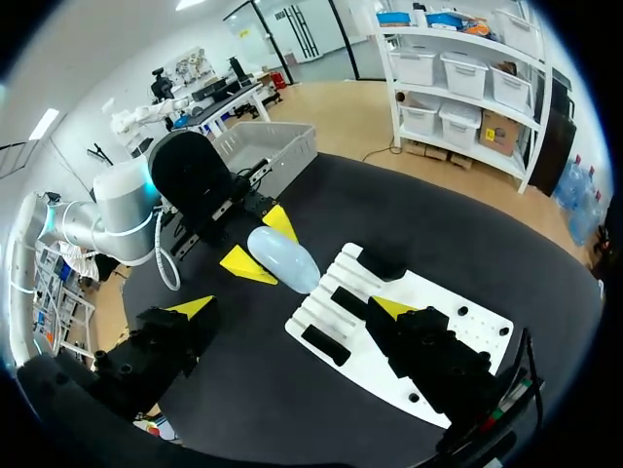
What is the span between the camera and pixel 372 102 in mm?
2065

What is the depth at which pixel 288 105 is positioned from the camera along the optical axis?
9.180 feet

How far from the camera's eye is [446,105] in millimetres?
997

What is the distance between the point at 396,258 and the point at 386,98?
8.568 ft

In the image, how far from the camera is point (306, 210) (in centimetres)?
38.1

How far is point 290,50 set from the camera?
2874 mm

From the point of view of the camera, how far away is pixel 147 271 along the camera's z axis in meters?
0.455

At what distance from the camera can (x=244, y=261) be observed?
15.2cm

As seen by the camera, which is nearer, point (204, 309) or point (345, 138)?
point (204, 309)

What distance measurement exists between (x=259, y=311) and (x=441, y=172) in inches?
59.71

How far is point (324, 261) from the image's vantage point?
1.008 feet

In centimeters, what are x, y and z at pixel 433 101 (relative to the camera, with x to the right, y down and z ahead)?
(101.7, -95.3, 109.4)

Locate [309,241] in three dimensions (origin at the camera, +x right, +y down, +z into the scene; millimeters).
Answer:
(16, 22, 339)

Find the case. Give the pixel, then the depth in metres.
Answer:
(283, 257), 0.121 metres

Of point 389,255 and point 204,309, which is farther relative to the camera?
point 389,255

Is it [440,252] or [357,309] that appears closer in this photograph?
[357,309]

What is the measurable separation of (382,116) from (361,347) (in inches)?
88.29

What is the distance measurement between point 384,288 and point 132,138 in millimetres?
2287
